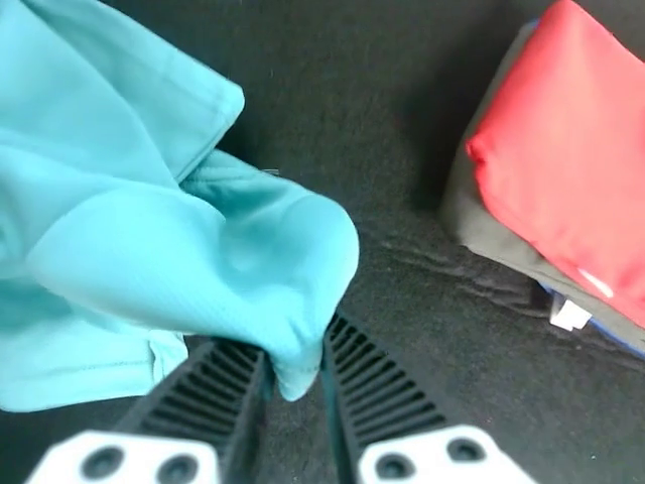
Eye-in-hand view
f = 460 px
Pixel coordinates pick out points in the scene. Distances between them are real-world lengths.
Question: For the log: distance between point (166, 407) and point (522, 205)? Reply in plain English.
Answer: It's about 182 mm.

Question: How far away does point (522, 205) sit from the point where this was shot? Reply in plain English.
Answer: It's about 213 mm away.

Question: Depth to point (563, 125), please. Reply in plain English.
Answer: Looks like 223 mm.

